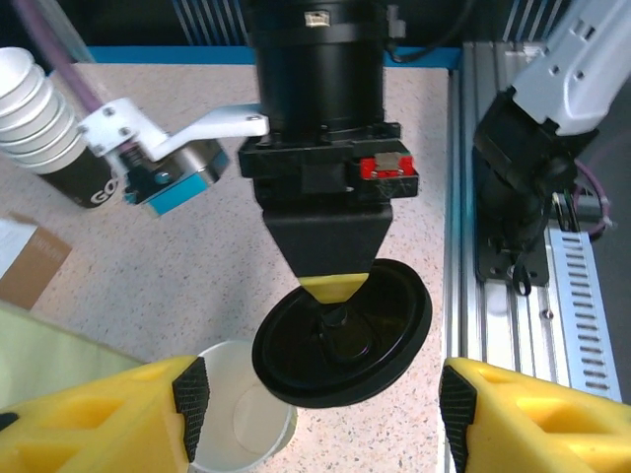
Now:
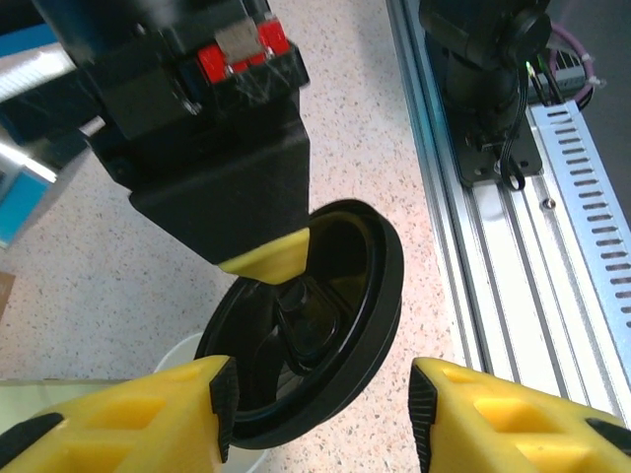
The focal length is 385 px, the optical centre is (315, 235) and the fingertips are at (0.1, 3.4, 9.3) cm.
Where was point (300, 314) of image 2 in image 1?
[338, 331]
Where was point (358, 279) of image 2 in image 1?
[383, 320]
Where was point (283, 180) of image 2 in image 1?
[365, 237]
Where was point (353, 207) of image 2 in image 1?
[399, 268]
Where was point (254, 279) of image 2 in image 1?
[312, 295]
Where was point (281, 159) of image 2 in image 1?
[370, 224]
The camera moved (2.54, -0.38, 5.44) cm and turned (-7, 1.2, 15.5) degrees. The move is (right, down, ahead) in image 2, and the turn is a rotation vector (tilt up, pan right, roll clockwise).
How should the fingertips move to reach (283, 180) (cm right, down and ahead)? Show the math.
Same point in image 1: (365, 237)
Lens distortion: small
With the camera's turn undone = (365, 237) rotated by (7, -1.2, -15.5) degrees = (350, 178)
Parallax in x = 350 - 283 = 67 px
Pixels from centre = 350 - 315 = 35 px
Depth = (focal length * move right - pixels from centre * move ahead) / parallax = (385 * 2.54 - 35 * 5.44) / 67 = (977.9 - 190.4) / 67 = 787.5 / 67 = 11.8 cm
Right of the camera = (x - centre x) * depth / focal length = (283 - 315) * 11.8 / 385 = -1.0 cm
Down from the camera = (y - centre y) * depth / focal length = (180 - 235) * 11.8 / 385 = -1.7 cm
Offset = (right, down, depth) - fingertips = (-1.0, -1.7, 11.8) - (0.1, 3.4, 9.3) = (-1.1, -5.1, 2.5) cm
Is that point where the fingertips would close? no
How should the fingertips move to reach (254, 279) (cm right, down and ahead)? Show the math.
Same point in image 1: (312, 295)
Lens distortion: small
With the camera's turn undone = (312, 295) rotated by (7, -1.2, -15.5) degrees = (314, 248)
Parallax in x = 314 - 254 = 60 px
Pixels from centre = 314 - 315 = -1 px
Depth = (focal length * move right - pixels from centre * move ahead) / parallax = (385 * 2.54 - (-1) * 5.44) / 60 = (977.9 - (-5.44)) / 60 = 983.34 / 60 = 16.4 cm
Right of the camera = (x - centre x) * depth / focal length = (254 - 315) * 16.4 / 385 = -2.6 cm
Down from the camera = (y - centre y) * depth / focal length = (279 - 235) * 16.4 / 385 = 1.9 cm
Offset = (right, down, depth) - fingertips = (-2.6, 1.9, 16.4) - (0.1, 3.4, 9.3) = (-2.7, -1.5, 7.1) cm
Is that point where the fingertips would close? no
